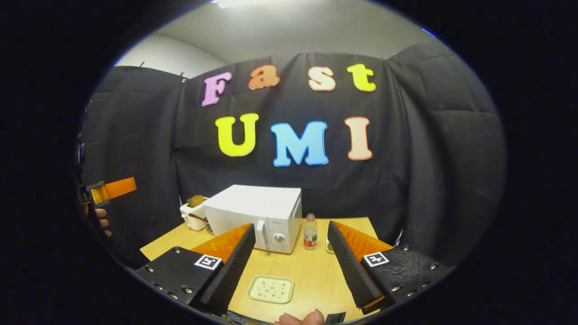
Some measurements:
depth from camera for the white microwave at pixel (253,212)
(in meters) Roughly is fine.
approx. 0.48m
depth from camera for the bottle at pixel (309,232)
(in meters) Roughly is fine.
approx. 0.51m
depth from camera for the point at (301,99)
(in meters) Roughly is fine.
approx. 0.83m
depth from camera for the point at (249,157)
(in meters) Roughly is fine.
approx. 0.90m
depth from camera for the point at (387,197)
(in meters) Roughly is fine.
approx. 0.76m
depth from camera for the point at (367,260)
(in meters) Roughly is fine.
approx. 0.06m
